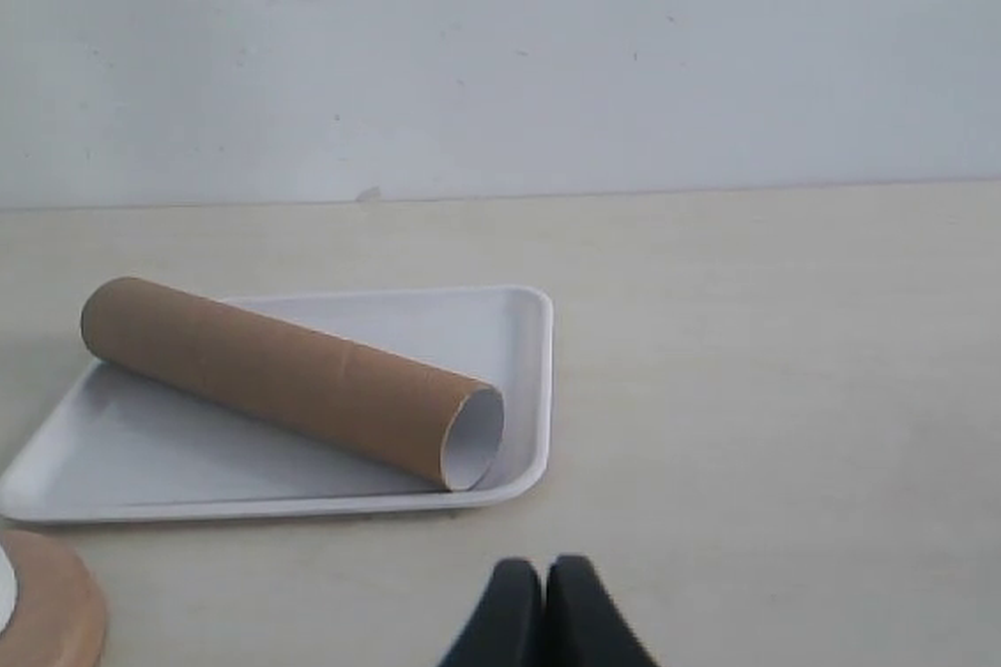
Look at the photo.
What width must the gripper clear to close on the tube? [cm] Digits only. 4.9
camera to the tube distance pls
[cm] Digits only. 41.3
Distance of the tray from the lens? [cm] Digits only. 42.7
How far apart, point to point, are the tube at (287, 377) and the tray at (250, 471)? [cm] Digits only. 5.3
